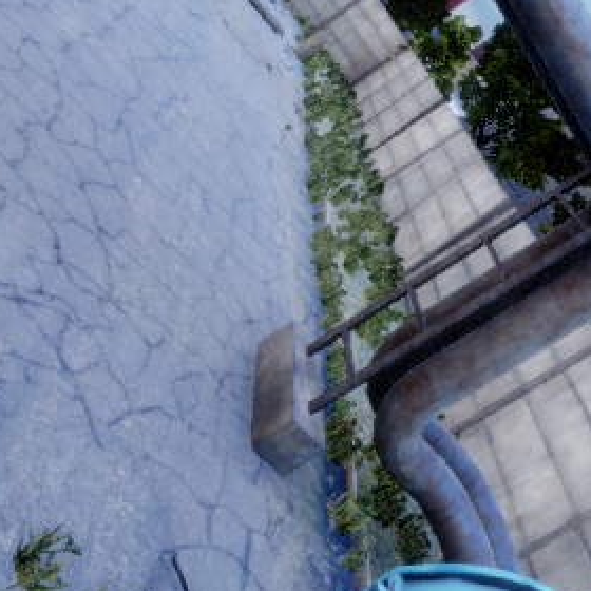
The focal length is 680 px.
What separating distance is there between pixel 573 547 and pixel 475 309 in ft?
18.1

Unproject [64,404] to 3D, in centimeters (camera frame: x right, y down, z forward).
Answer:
(-177, 78, 596)

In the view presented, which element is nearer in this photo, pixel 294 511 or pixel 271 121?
pixel 294 511

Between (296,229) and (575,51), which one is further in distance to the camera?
(296,229)

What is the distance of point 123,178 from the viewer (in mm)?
8610

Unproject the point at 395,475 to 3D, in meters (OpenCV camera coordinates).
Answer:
(1.27, 2.08, 8.58)

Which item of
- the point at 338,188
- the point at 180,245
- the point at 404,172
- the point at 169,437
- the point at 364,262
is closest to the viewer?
the point at 169,437

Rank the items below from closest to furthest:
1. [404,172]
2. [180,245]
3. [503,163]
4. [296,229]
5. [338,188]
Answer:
1. [180,245]
2. [296,229]
3. [338,188]
4. [404,172]
5. [503,163]

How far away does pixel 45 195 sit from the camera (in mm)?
7108

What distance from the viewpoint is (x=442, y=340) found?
27.8 ft

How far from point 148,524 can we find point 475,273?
12.3 meters

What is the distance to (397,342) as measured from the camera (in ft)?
28.5

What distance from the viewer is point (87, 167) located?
26.4 ft

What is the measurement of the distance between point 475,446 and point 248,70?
34.3 feet

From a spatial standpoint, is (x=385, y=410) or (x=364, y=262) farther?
(x=364, y=262)

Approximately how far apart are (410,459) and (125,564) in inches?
150

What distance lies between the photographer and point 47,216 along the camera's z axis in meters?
6.97

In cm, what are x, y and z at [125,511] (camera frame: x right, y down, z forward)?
(-123, 156, 581)

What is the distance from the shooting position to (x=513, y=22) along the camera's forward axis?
6.32 m

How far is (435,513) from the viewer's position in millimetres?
8816

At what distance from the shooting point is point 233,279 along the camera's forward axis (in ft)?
32.0

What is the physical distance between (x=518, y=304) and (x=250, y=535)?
143 inches

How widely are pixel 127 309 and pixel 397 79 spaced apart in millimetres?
24862
